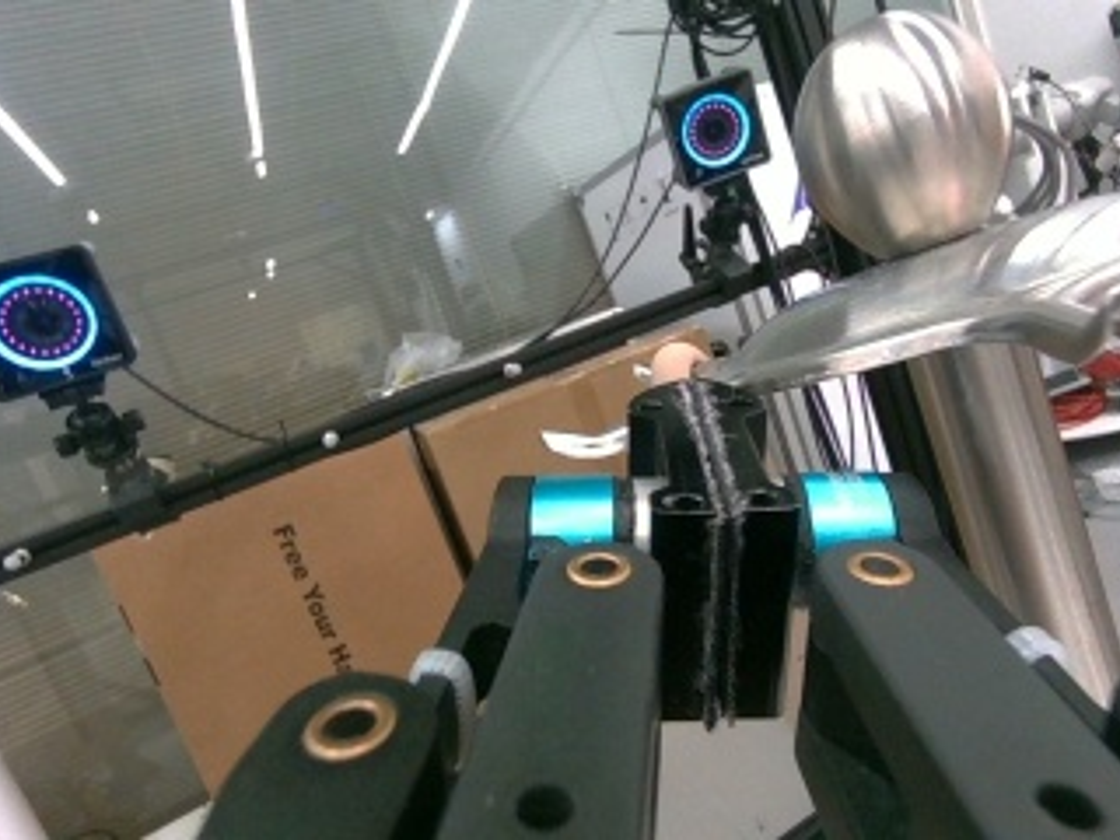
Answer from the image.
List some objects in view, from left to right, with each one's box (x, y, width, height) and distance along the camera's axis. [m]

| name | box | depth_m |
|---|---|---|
| cardboard box | [94, 434, 368, 357] | 1.550 |
| clear plastic bag | [385, 332, 77, 56] | 2.015 |
| cardboard box | [416, 329, 291, 231] | 1.727 |
| black ring light camera | [654, 70, 116, 119] | 1.046 |

